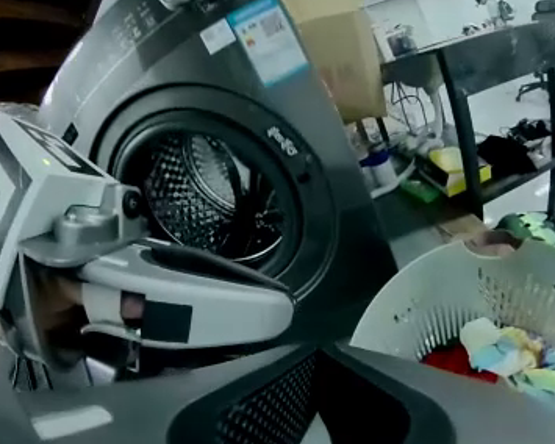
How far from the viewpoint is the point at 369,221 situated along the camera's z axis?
36.4cm

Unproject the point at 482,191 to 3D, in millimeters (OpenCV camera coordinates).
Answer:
(651, -105, 583)

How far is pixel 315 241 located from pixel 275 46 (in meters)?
0.294

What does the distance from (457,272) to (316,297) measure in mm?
269

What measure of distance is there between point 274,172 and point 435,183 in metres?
0.686

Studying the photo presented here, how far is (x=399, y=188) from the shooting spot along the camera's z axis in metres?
0.978

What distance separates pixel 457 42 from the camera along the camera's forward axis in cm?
37.7

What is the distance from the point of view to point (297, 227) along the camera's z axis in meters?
0.390

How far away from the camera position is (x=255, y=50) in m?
0.255

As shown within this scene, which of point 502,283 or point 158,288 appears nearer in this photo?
point 158,288

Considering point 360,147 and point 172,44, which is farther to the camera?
point 360,147

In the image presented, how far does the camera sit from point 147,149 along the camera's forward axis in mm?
369

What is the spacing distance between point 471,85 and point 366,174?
2.066 ft

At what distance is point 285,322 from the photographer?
0.358 ft

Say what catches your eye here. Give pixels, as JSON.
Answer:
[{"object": "open drum", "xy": [197, 204]}]

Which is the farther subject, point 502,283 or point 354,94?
point 354,94

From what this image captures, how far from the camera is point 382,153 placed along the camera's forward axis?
0.966 meters

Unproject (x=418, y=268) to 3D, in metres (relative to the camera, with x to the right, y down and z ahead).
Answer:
(0.192, 0.064, 0.284)
